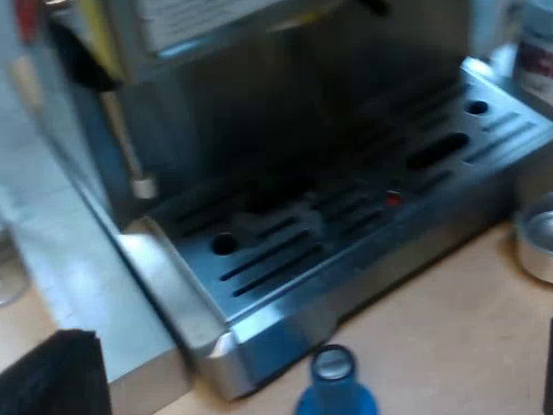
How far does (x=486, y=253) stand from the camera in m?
0.475

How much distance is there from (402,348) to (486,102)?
8.11 inches

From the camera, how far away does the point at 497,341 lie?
42.3cm

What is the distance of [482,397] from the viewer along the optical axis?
39.8 cm

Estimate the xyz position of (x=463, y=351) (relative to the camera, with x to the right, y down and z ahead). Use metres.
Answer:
(0.119, 0.093, 0.420)

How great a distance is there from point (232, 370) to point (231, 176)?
5.80 inches

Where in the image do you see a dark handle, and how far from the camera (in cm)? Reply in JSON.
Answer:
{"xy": [77, 54], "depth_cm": 36.4}

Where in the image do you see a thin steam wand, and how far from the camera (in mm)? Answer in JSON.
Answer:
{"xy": [125, 150], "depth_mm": 415}

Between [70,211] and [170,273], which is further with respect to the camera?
[70,211]

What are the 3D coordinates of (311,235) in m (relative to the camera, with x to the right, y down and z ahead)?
(0.023, 0.018, 0.431)

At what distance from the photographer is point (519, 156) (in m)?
0.461

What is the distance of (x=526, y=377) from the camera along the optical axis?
404 millimetres

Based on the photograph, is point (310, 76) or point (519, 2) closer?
point (310, 76)

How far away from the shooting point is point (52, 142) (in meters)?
0.536

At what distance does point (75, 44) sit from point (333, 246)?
0.190 metres

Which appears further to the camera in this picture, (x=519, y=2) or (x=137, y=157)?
(x=519, y=2)

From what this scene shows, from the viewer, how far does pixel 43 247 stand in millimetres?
453

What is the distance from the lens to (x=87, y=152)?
418mm
